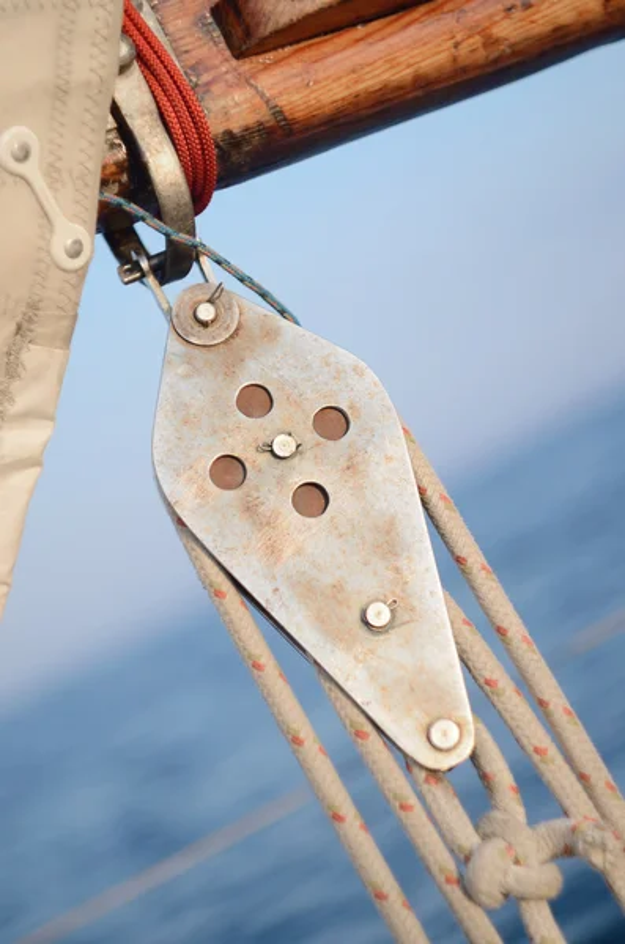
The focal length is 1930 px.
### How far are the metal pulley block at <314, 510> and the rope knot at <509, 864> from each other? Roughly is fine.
19 cm.

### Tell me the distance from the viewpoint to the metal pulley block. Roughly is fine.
92 cm.

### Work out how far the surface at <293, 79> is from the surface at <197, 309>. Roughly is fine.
12 cm.

